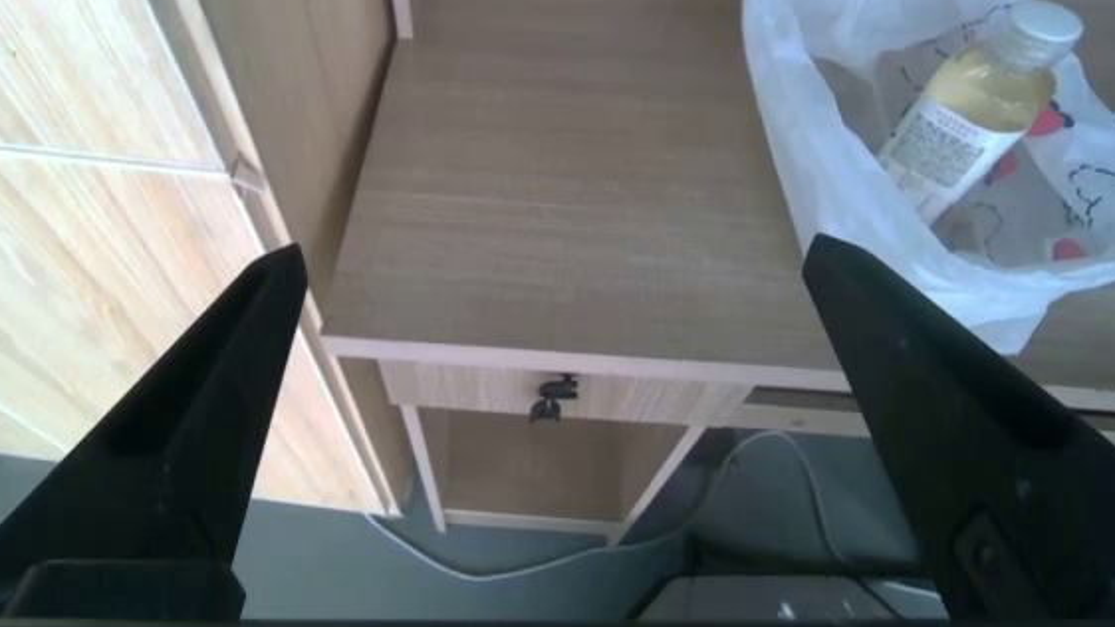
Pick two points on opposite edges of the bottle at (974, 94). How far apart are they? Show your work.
Physical span ~ 6.1 cm
Edges: (943, 64), (1019, 136)
Span in pixels = sqrt((1019 - 943)**2 + (136 - 64)**2) = 105 px
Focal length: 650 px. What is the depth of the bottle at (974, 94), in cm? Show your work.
Distance = focal length * physical span / span in pixels = 650 * 6.1 / 105 = 37.8 cm
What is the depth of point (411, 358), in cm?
43.7
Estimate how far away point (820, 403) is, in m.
0.507
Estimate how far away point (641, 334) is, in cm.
42.9
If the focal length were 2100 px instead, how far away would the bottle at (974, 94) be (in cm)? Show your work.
Distance = focal length * physical span / span in pixels = 2100 * 6.1 / 105 = 122.0 cm
